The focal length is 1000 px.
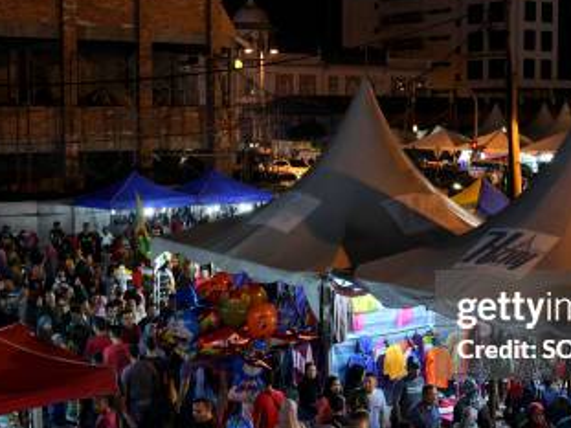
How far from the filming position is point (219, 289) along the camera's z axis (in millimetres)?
14808

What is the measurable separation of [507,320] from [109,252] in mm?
15935

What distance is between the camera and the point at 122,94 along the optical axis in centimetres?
3785

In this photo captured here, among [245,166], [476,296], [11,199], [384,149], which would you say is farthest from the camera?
[245,166]

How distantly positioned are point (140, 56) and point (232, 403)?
87.2 ft

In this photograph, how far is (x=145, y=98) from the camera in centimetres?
3699

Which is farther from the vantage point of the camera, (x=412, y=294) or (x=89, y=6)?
(x=89, y=6)

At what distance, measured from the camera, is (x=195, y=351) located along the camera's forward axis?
11791mm

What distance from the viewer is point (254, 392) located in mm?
10767

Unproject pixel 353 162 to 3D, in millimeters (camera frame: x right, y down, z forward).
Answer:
(798, -603, 11734)

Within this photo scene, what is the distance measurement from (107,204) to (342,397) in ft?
45.4

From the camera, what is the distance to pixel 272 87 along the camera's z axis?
65885 millimetres

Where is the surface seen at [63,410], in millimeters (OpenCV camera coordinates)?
(-2583, 2288, 11867)

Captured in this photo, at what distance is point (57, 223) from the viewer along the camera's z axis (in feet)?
89.8

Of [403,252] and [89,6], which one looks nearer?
[403,252]

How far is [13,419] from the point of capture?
9950 millimetres

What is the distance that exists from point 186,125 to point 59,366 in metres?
28.9

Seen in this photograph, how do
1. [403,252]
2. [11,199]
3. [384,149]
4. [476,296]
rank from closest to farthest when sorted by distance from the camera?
[476,296] → [403,252] → [384,149] → [11,199]

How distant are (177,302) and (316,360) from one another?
12.3 feet

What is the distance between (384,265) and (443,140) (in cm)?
2429

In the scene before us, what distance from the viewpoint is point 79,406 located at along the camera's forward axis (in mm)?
11454

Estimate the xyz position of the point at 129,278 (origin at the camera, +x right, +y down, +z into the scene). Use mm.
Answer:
(-2860, 1179, 18616)

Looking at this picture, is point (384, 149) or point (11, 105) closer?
point (384, 149)
